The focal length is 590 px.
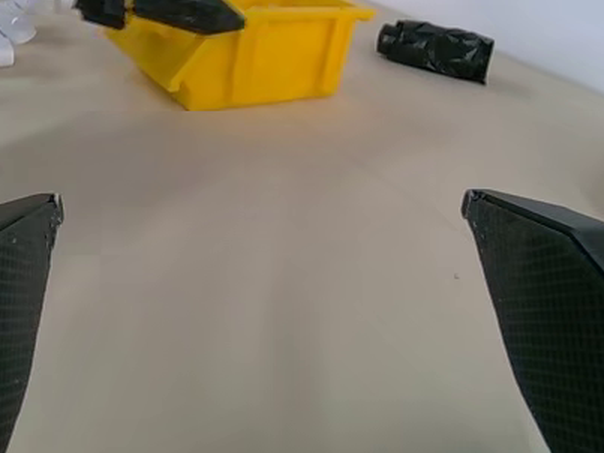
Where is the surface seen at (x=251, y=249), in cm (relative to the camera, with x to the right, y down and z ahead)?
(-2.6, 1.2, 30.4)

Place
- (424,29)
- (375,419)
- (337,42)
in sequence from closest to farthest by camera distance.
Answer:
(375,419)
(337,42)
(424,29)

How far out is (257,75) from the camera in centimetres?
44.9

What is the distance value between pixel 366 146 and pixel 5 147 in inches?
9.86

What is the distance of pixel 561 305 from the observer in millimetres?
79

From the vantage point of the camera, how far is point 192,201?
33.0cm

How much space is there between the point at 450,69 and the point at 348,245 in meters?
0.381

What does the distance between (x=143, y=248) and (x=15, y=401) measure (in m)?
0.209

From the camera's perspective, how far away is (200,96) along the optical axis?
16.83 inches

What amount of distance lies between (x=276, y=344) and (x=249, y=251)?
0.211 ft

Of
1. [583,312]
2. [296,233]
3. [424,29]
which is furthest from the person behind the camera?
[424,29]

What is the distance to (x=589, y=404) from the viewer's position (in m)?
0.074

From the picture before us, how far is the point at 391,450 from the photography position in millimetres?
218

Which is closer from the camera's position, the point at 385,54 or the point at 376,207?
the point at 376,207

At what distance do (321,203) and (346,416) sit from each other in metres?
0.157

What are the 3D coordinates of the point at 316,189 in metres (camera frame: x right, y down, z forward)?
(0.009, -0.023, 0.374)

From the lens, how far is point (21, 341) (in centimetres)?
8.1

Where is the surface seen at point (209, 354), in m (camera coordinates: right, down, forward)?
(-0.037, 0.051, 0.237)

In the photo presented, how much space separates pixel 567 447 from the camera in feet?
0.257

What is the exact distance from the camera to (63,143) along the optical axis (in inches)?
13.94

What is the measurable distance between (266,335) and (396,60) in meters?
0.467

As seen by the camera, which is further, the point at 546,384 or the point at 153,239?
the point at 153,239

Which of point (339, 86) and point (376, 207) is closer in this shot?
point (376, 207)
